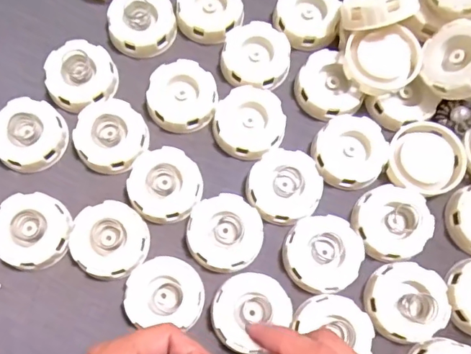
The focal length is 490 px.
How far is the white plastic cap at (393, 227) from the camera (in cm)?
40.1
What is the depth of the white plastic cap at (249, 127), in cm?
43.1
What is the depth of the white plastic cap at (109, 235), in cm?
39.6
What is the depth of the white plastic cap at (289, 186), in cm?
41.2
